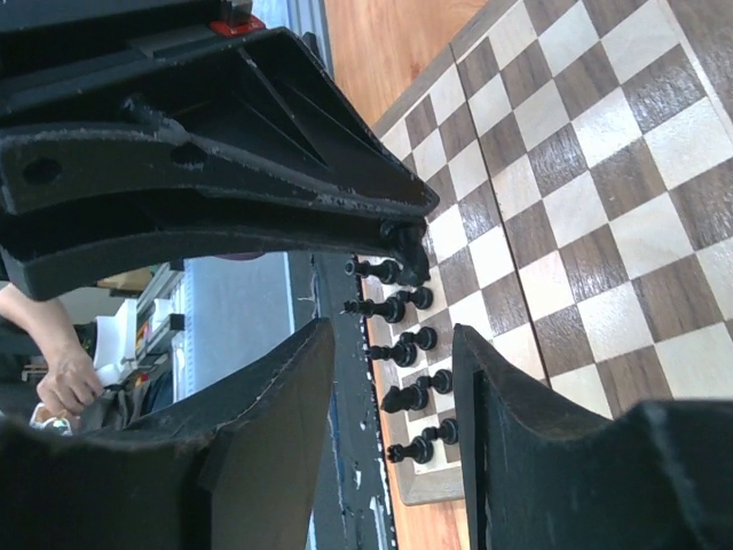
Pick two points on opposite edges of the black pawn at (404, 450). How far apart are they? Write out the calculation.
Actual size ≈ 2.9 cm
Endpoints: (387, 450), (433, 450)
Apparent size = 433 - 387 = 46 px
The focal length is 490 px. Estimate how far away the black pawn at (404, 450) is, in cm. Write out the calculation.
Depth = focal length * actual size / apparent size = 490 * 2.9 / 46 = 30.9 cm
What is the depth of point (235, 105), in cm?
15.8
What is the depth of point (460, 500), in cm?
32.6
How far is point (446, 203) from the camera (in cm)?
33.0
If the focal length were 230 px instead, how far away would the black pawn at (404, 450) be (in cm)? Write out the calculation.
Depth = focal length * actual size / apparent size = 230 * 2.9 / 46 = 14.5 cm
